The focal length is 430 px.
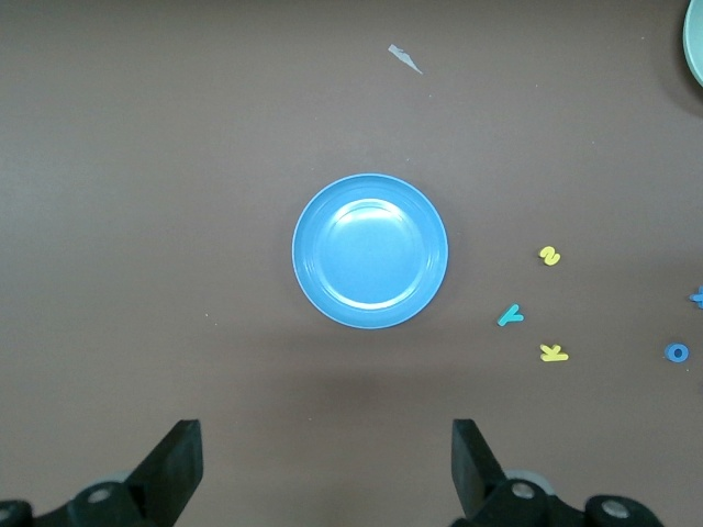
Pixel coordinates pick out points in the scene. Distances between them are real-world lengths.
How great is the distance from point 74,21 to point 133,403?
0.527m

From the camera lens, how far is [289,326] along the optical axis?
22.81 inches

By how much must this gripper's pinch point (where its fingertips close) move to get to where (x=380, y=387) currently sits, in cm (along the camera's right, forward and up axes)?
(4.5, 41.4, -9.9)

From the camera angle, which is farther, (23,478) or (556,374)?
(23,478)

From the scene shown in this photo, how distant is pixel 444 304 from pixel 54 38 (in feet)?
2.076

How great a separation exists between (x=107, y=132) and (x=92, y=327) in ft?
0.891

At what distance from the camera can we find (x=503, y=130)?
21.47 inches

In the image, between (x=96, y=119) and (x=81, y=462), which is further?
(x=81, y=462)

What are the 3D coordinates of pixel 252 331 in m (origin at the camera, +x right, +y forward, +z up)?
(-0.141, 0.583, -0.086)

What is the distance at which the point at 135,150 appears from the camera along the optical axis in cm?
57.3

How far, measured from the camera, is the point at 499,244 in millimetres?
556

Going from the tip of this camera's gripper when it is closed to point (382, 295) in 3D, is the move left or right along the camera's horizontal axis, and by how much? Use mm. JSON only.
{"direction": "right", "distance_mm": 47}

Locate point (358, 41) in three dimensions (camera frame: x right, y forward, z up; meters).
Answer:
(0.005, 0.547, 0.293)

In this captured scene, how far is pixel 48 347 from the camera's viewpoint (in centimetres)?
60.1

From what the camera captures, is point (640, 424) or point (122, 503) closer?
point (122, 503)

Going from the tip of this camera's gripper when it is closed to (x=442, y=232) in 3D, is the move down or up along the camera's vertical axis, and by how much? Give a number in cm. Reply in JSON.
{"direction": "up", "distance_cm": 10.7}

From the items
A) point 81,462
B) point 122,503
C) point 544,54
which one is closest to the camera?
point 122,503

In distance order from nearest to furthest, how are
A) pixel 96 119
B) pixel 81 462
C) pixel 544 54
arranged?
pixel 544 54 < pixel 96 119 < pixel 81 462

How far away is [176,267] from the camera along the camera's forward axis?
1.910ft

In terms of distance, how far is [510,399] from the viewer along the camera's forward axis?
22.43 inches

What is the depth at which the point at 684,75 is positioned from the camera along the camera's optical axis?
52.9 centimetres

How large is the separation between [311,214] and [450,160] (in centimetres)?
19.4

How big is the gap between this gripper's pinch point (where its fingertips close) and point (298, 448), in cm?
47.2

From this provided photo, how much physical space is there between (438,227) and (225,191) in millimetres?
286

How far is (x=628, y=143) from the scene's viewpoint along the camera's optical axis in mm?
538

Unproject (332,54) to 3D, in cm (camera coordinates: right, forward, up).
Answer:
(-2.9, 55.0, 27.8)

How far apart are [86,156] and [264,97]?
259mm
